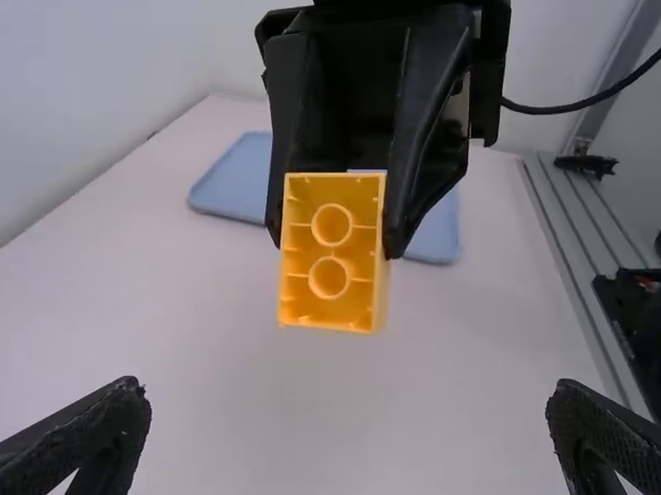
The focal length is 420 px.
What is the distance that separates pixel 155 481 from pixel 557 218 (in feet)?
2.011

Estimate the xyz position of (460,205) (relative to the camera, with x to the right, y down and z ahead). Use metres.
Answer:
(0.212, -0.068, 0.674)

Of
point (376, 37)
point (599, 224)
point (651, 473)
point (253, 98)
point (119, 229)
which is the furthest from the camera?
point (253, 98)

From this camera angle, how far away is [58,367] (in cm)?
36.4

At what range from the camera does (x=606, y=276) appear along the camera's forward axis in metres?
0.499

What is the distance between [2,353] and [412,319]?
0.389 m

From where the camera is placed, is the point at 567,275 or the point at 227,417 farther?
the point at 567,275

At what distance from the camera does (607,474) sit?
0.257ft

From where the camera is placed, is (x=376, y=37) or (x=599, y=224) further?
(x=599, y=224)

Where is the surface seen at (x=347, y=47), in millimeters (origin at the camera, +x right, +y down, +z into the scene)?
(6, -76, 157)

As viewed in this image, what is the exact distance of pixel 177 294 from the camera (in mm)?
449

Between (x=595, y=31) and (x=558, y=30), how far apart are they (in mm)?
60

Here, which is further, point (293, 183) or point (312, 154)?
point (312, 154)

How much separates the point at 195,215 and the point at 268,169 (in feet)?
0.534

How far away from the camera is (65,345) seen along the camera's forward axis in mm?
383

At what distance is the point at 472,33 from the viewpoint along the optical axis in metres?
0.132

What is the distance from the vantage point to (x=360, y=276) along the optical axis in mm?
122

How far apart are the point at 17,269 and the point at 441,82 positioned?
49.2 cm

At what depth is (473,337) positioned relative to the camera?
453 mm

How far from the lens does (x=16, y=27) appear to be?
465 mm

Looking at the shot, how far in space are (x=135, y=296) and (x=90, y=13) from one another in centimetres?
39.8

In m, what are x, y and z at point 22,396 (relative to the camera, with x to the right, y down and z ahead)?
(-0.249, 0.121, 0.341)

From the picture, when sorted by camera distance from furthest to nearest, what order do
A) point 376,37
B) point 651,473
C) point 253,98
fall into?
point 253,98
point 376,37
point 651,473
